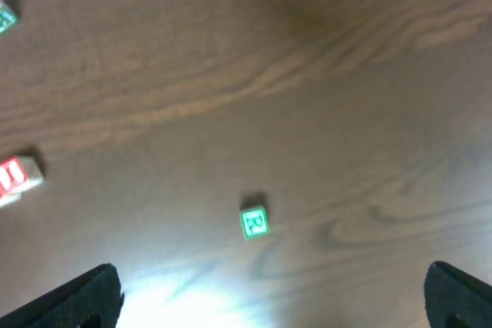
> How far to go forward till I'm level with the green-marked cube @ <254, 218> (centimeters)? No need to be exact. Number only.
24
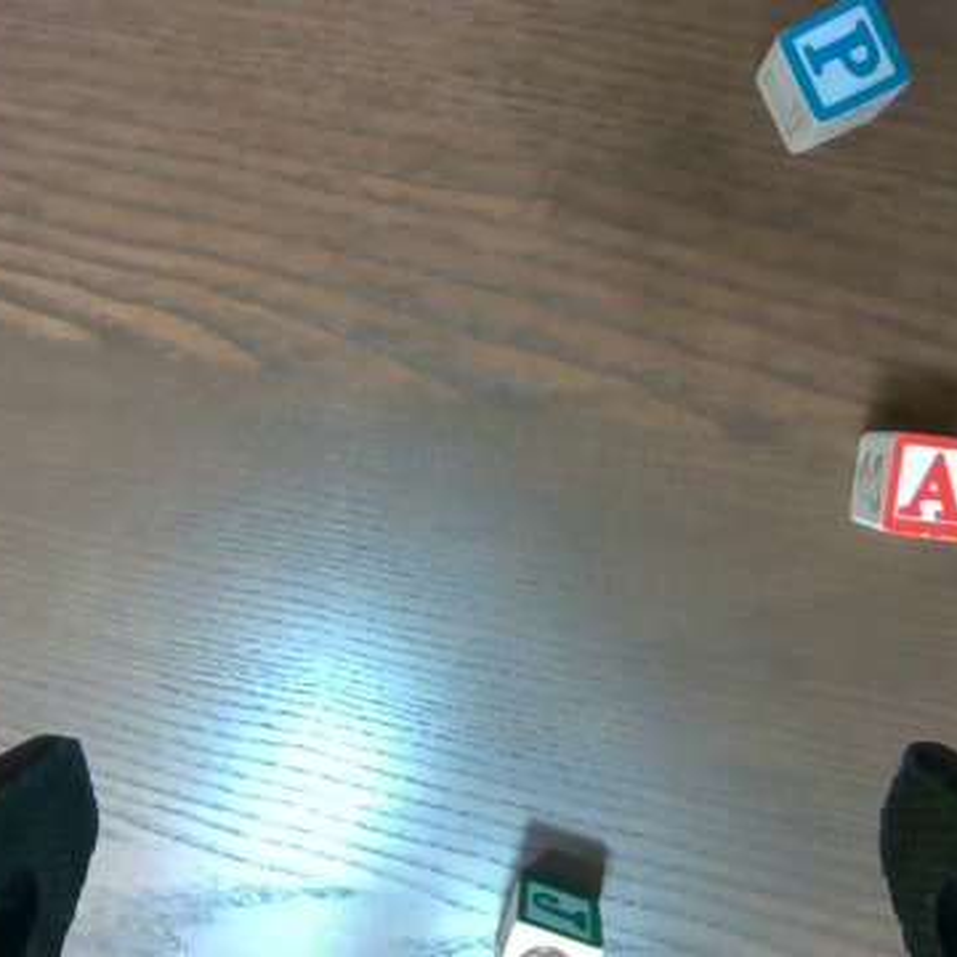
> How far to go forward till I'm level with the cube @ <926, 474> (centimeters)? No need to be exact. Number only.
16
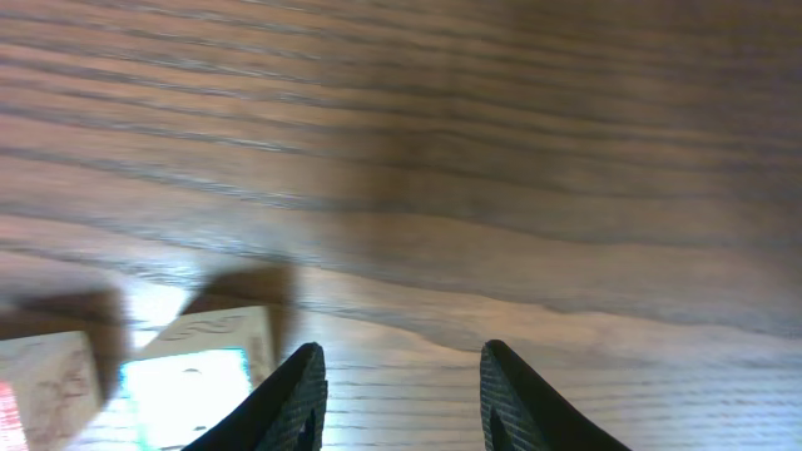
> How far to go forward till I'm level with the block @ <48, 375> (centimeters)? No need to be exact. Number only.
1
